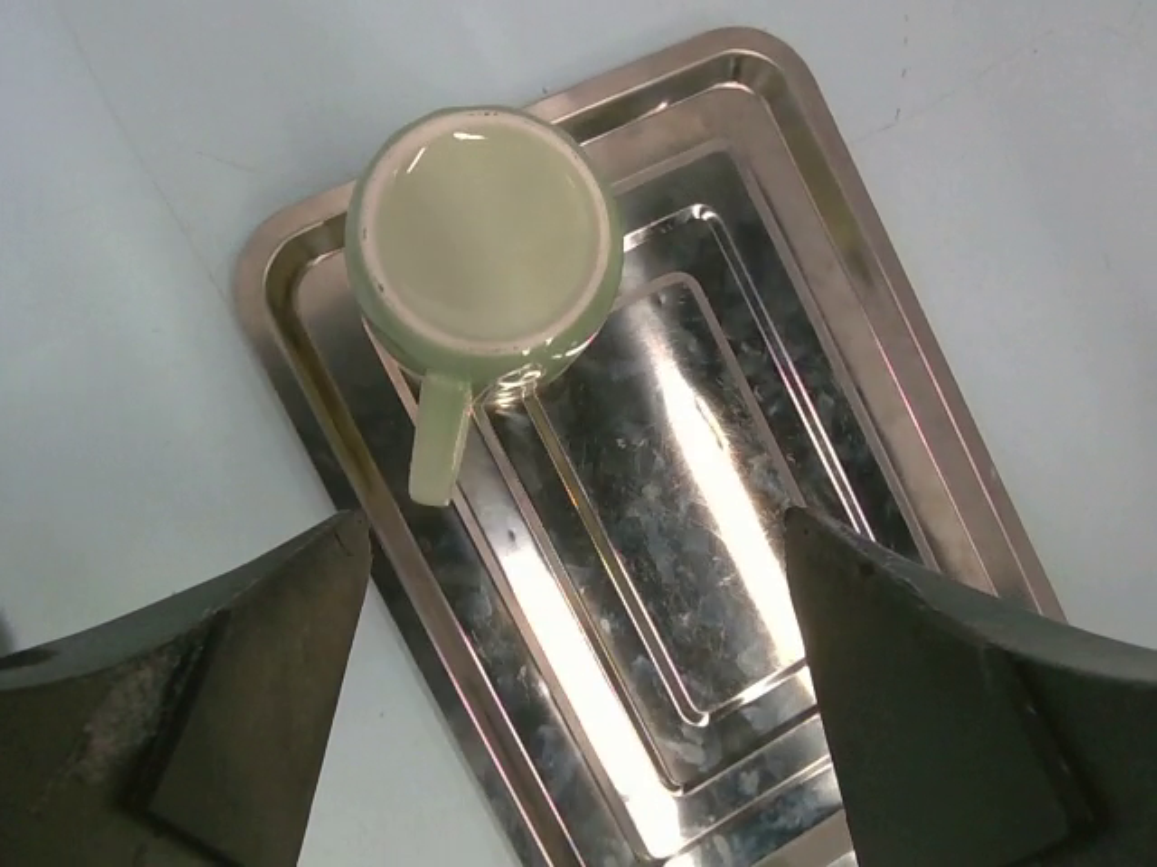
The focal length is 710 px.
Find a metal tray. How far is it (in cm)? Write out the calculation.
Location: (592, 613)
Opposite edges: (397, 616), (943, 363)
Size in the image = √((943 - 397)² + (616 - 363)²) = 602 px
Actual size ≈ 26.1 cm
Distance = focal length · actual size / size in the image = 710 · 26.1 / 602 = 30.8 cm
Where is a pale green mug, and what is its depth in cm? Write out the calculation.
Location: (483, 235)
Opposite edges: (371, 328), (621, 257)
Size in the image = √((621 - 371)² + (328 - 257)²) = 260 px
Actual size ≈ 7.7 cm
Distance = focal length · actual size / size in the image = 710 · 7.7 / 260 = 21.0 cm
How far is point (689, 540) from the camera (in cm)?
30.3
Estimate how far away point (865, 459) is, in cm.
31.7
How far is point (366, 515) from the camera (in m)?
0.28
